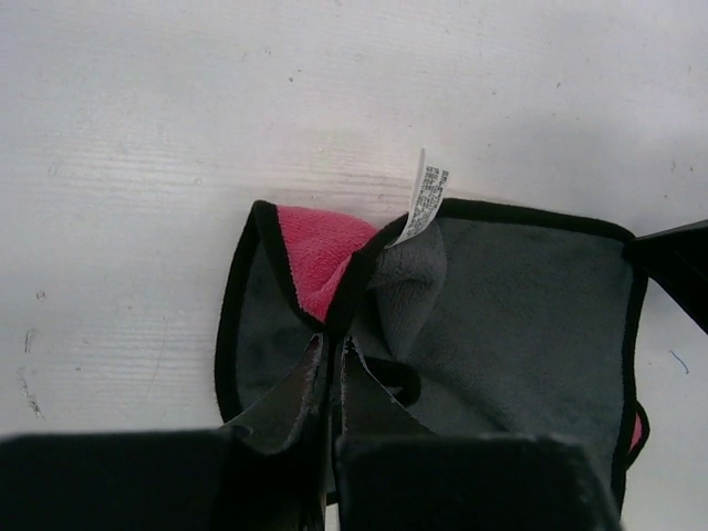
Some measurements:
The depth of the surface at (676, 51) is 280 millimetres.
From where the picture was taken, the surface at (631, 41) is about 272 millimetres away.
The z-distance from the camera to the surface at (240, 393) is 227 millimetres.
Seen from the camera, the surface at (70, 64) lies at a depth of 205 millimetres.
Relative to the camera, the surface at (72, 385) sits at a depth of 213 millimetres.
